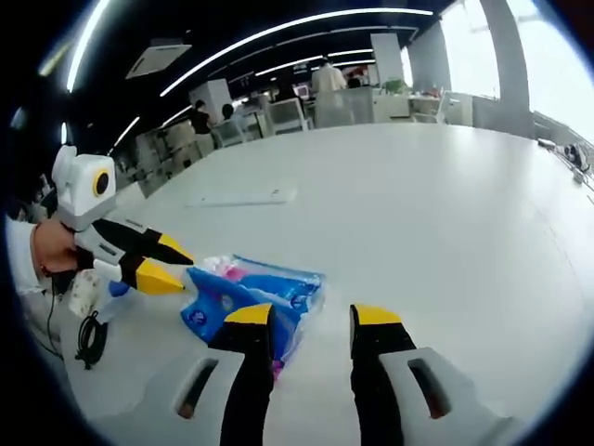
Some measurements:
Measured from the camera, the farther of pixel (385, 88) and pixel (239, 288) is pixel (385, 88).
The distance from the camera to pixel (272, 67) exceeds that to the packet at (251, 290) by 4.029 meters.
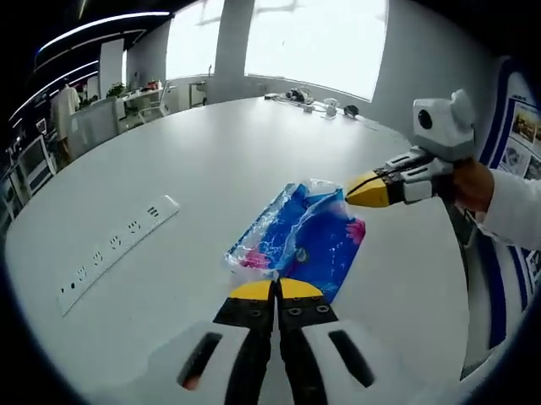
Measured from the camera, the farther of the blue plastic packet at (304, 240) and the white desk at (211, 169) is the white desk.
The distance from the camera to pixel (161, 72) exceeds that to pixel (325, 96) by 0.907 meters.
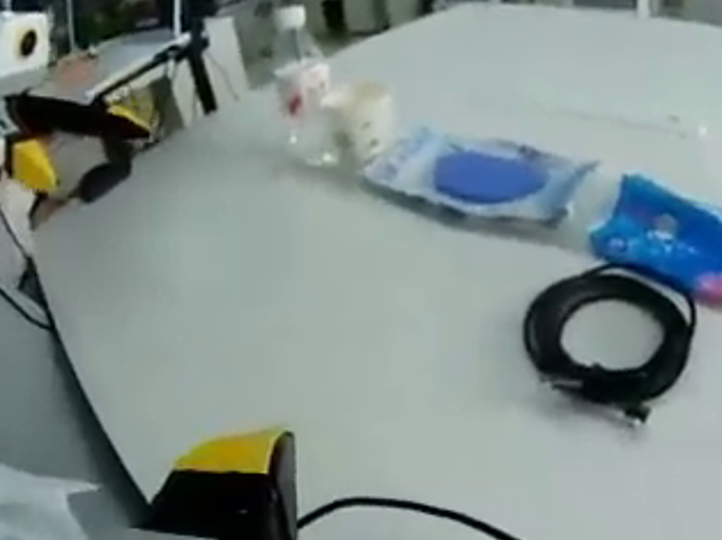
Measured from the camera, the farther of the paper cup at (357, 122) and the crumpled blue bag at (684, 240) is the paper cup.
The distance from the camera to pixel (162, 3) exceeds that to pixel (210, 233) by 0.202 meters.
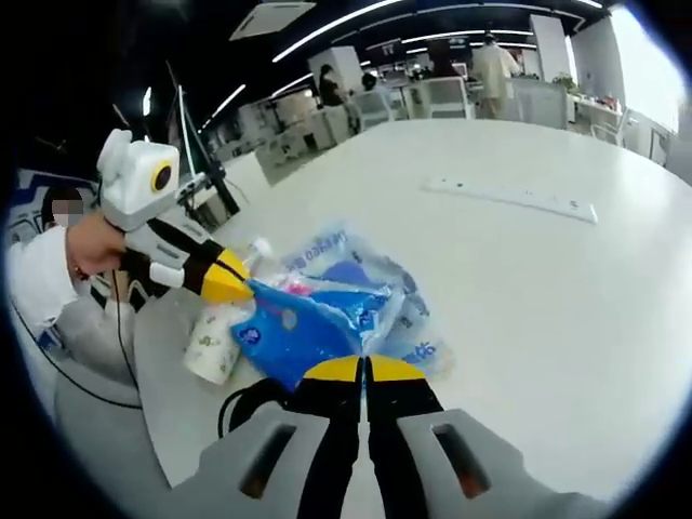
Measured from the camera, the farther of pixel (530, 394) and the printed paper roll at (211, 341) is the printed paper roll at (211, 341).
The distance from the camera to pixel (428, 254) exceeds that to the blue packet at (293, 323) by 0.074 meters.
